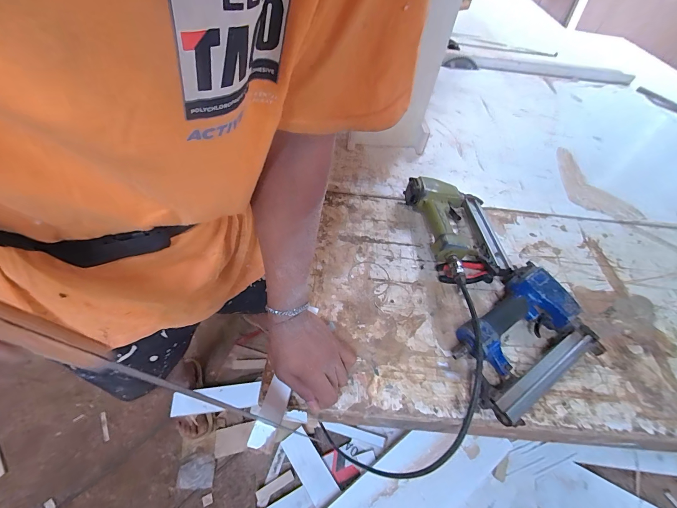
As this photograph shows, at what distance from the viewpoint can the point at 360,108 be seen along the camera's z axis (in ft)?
0.730

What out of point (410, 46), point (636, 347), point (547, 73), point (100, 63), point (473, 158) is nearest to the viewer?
point (100, 63)

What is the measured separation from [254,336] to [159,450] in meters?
0.468

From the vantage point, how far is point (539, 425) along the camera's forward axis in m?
0.401

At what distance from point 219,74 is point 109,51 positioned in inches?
1.66

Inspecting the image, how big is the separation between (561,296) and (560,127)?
740 millimetres

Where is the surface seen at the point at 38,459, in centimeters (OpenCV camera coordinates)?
(-96.0, 65.7, 93.8)

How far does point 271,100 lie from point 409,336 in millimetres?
390

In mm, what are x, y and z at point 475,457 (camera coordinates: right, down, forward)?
(445, 661, 949)

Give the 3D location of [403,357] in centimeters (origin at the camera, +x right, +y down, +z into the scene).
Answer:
(9.9, 15.7, 44.4)

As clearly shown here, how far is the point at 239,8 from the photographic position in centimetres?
12.2

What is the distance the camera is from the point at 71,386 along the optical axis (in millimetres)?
1052

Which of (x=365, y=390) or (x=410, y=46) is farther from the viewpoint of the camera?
(x=365, y=390)

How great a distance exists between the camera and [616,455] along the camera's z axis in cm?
101.6

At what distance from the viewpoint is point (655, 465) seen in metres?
1.017

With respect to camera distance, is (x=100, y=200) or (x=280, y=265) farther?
(x=280, y=265)

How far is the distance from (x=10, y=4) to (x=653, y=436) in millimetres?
708

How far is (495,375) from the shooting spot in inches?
17.16

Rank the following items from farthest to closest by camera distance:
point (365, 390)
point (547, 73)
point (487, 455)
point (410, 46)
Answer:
1. point (547, 73)
2. point (487, 455)
3. point (365, 390)
4. point (410, 46)

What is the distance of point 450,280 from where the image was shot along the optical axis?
50.8 cm

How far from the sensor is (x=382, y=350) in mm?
447

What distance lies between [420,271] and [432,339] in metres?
0.132

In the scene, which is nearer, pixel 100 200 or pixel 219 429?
pixel 100 200
